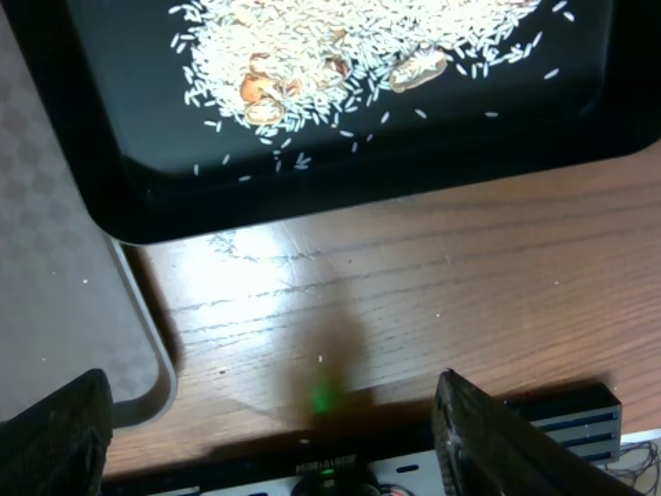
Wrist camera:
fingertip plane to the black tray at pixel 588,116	162 mm
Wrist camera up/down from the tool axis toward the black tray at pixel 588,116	up
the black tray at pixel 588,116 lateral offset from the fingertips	163 mm to the right
